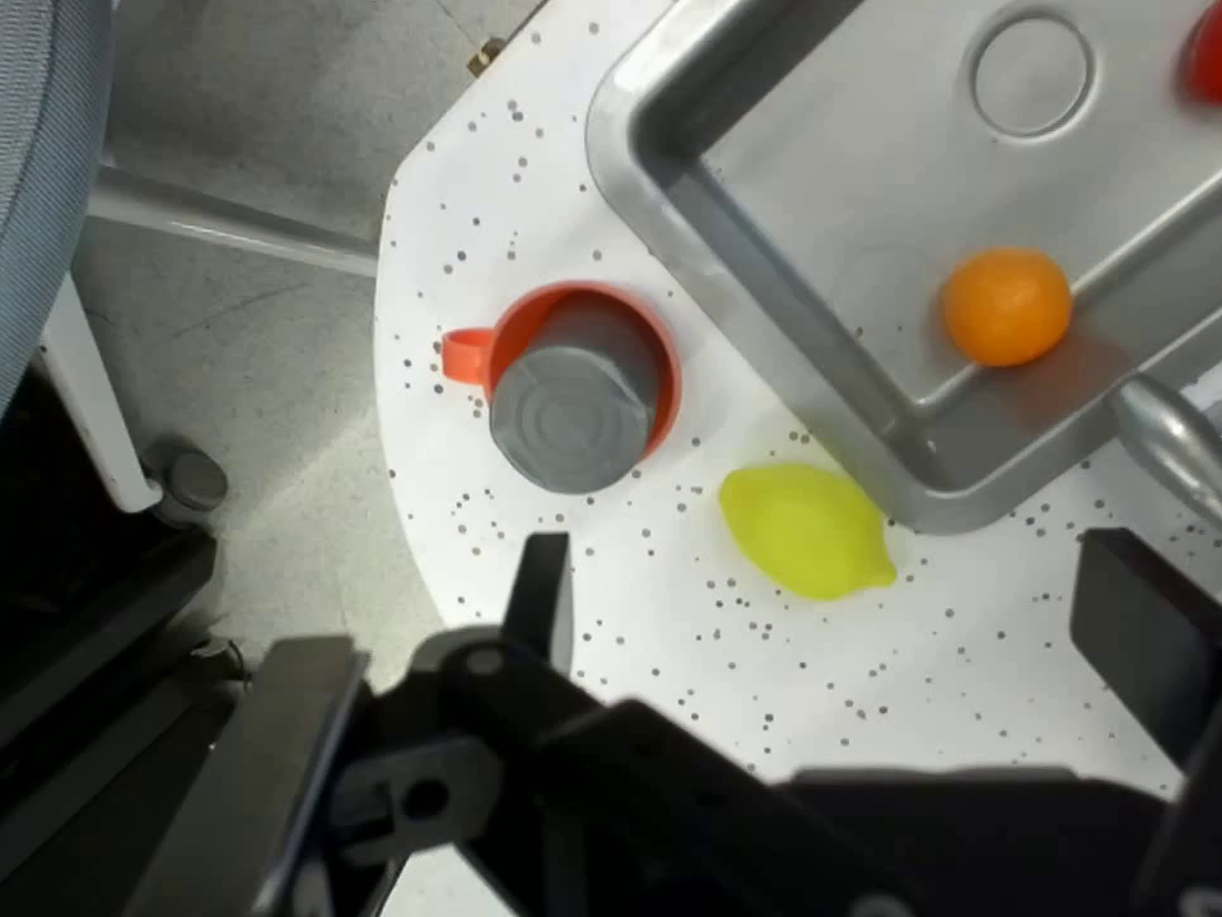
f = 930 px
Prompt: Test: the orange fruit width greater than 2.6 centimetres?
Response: yes

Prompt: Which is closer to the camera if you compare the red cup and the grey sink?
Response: red cup

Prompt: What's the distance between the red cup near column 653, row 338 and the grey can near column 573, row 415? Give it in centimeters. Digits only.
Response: 4.0

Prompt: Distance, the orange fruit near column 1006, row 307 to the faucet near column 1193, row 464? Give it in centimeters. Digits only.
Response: 8.4

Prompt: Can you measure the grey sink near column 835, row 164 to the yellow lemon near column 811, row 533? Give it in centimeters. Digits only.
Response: 13.2

